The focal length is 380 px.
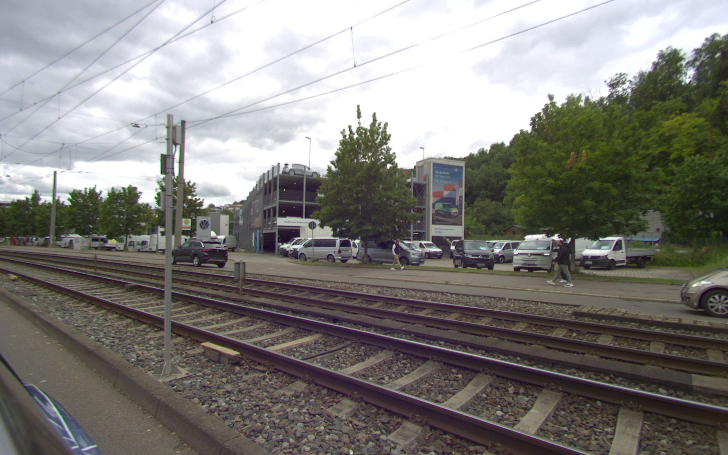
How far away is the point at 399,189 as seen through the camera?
25.0 m

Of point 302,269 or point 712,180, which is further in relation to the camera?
point 712,180

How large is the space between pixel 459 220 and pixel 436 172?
639 cm

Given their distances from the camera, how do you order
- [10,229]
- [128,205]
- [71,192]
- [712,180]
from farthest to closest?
[10,229] > [71,192] > [128,205] > [712,180]

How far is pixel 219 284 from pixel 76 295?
4198 millimetres

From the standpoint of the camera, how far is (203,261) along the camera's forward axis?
20634mm

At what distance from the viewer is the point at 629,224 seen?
15.7 m

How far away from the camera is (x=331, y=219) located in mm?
23935

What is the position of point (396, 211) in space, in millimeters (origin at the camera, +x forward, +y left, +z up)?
(22997, -2347, 881)

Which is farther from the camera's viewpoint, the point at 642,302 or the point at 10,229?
the point at 10,229

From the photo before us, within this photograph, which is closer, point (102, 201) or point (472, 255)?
point (472, 255)

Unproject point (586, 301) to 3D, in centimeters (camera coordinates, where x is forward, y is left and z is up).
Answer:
(1033, -624, -199)

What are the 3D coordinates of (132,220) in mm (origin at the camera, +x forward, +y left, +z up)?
(45640, 27197, 623)

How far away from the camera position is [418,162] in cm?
4651

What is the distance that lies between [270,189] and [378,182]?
28.0 meters

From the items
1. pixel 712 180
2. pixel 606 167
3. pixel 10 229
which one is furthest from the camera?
pixel 10 229

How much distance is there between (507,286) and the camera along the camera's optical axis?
1464cm

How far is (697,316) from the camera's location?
25.8 ft

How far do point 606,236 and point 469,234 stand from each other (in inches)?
1544

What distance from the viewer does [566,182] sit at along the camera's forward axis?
56.1 feet

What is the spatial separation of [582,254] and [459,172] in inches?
810

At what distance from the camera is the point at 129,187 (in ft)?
151

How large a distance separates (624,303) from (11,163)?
3158cm
